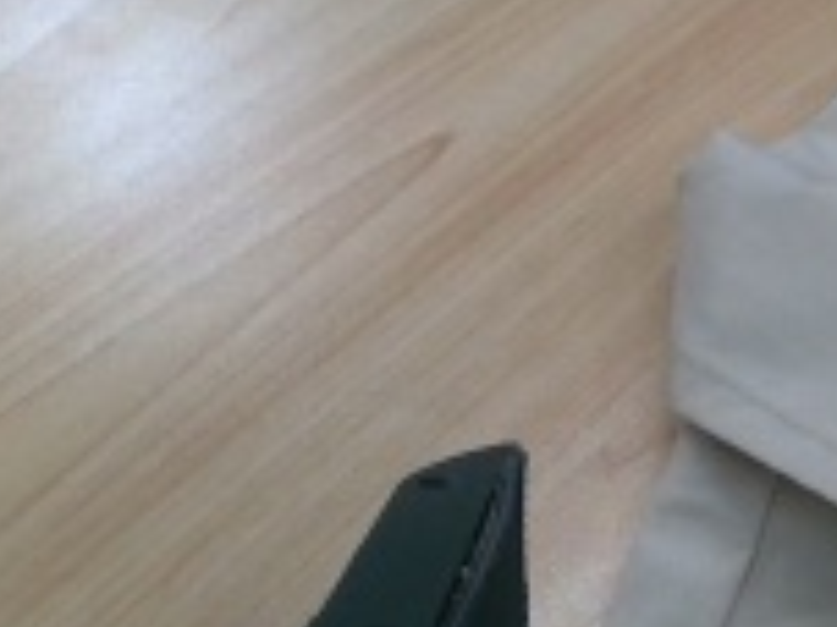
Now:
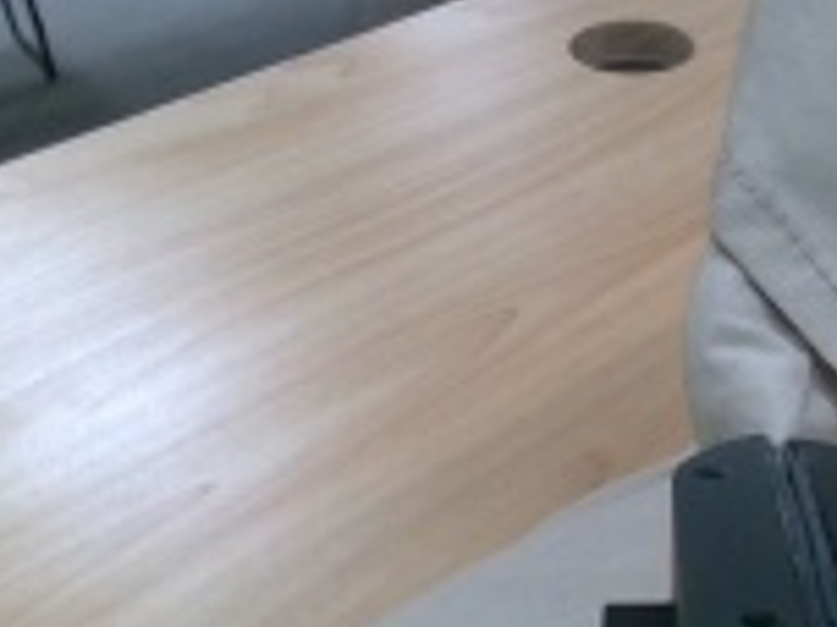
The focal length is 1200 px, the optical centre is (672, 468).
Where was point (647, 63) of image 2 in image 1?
out of view
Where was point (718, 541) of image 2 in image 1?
on the gripper
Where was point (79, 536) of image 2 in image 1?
[258, 226]
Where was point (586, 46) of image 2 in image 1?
out of view
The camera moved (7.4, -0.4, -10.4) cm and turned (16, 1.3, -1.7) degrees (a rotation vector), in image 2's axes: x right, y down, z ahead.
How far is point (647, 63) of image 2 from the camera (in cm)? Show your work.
Match in image 1: out of view, so can't triangulate
Depth ≈ 45.9 cm
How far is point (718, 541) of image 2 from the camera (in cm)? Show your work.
Match in image 1: it moves with the camera, so can't triangulate
Depth ≈ 9.4 cm
